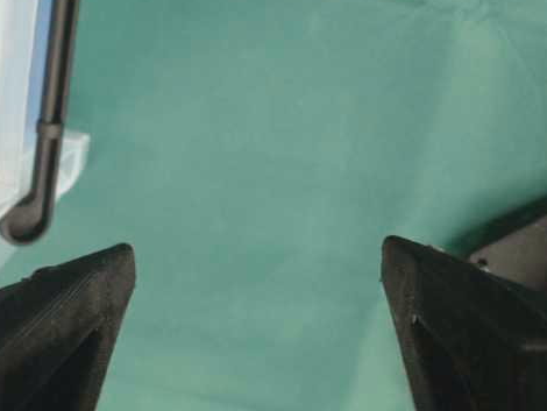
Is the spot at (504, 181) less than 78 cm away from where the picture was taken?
Yes.

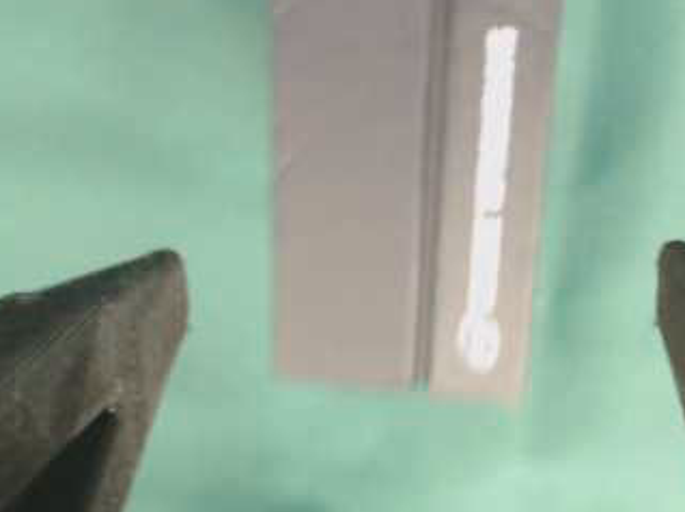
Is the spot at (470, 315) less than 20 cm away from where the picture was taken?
No.

